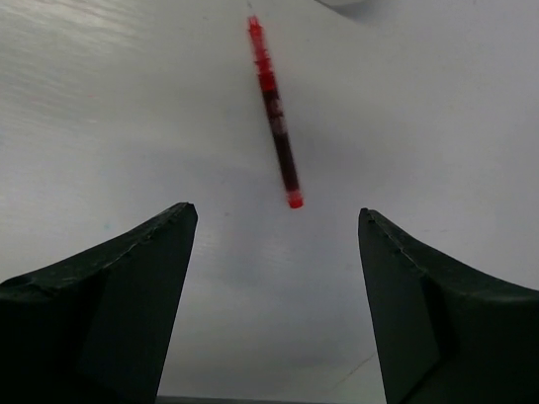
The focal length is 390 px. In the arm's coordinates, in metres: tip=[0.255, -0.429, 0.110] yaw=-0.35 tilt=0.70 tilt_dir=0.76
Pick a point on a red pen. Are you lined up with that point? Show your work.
Red pen: pixel (262, 57)
Where the gripper would land if lowered straight down: (226, 162)
Offset right in the picture ≈ 0.022 m
Offset up in the picture ≈ 0.060 m
Picture right, in the arm's axes = (cos(yaw), sin(yaw)) = (cos(-0.35), sin(-0.35)) = (0.939, -0.343)
Picture up, in the arm's axes = (-sin(yaw), cos(yaw)) = (0.343, 0.939)
Move = offset right × picture right + offset up × picture up = 0.022 × (0.939, -0.343) + 0.060 × (0.343, 0.939) = (0.041, 0.049) m
Goal = tip + move = (0.255, -0.429) + (0.041, 0.049) = (0.296, -0.380) m
Length of the move = √(0.041² + 0.049²) = 0.064 m
Lined up (within 0.02 m)? 0.064 ≥ 0.02, so no
